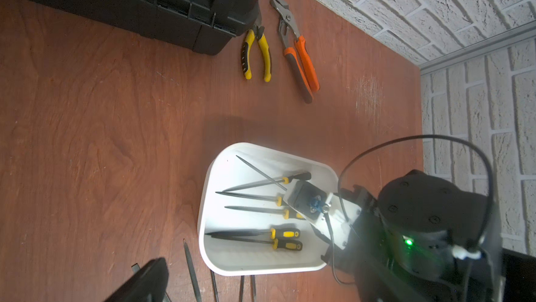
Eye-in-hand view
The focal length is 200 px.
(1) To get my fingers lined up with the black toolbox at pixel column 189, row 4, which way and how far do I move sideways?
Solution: 7.7 cm left.
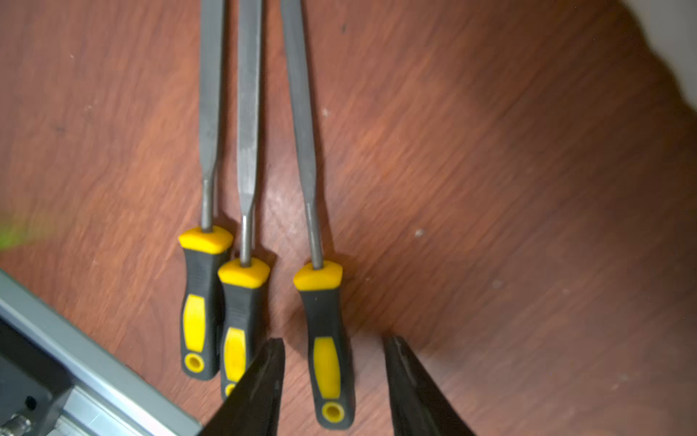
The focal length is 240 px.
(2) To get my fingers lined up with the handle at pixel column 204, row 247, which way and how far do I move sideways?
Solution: 4.8 cm left.
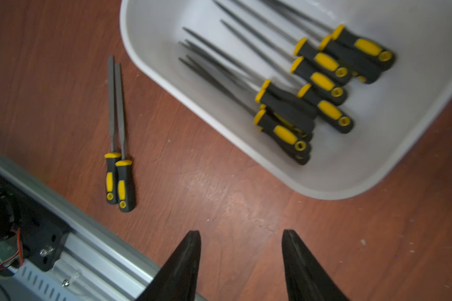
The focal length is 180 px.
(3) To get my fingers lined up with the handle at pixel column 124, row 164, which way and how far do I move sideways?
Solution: 14.8 cm left.
